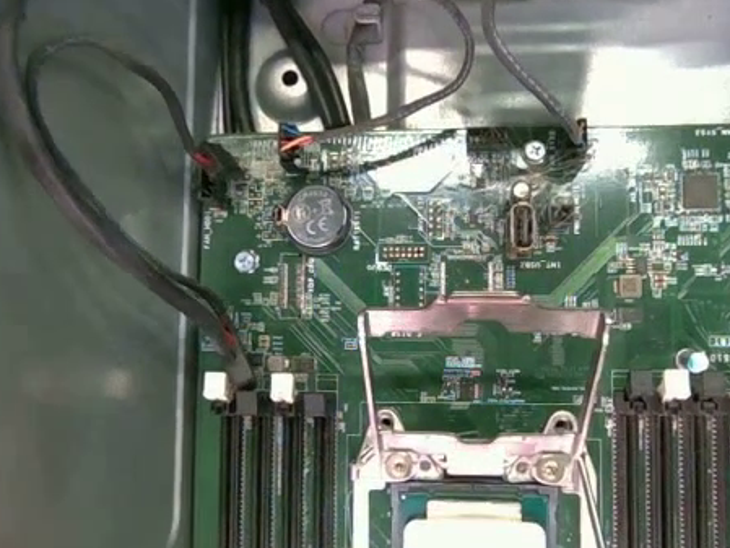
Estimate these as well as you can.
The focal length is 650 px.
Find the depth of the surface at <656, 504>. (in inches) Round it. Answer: 7 in
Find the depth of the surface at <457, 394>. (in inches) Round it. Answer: 8 in
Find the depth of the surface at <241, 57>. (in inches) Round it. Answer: 10 in
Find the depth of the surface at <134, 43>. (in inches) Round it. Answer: 7 in
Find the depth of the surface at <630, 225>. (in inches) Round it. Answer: 8 in
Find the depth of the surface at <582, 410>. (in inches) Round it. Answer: 7 in
